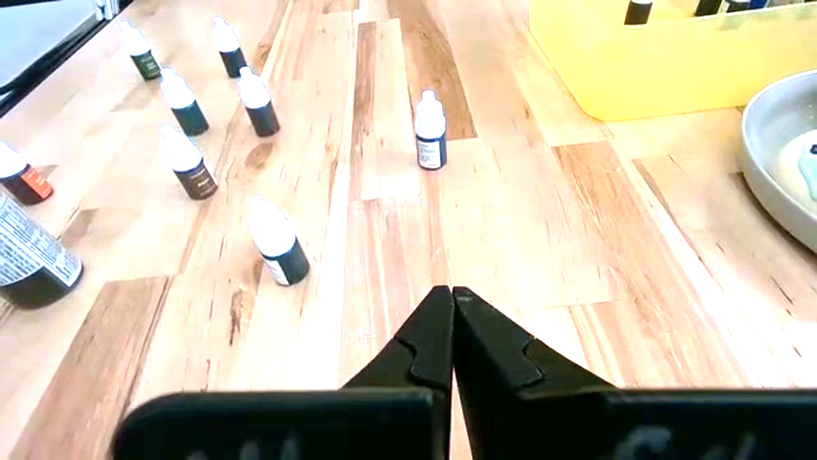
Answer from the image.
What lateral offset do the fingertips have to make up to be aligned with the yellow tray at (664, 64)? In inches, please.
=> 5.8in right
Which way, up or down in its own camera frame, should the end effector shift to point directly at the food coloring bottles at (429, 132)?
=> Up
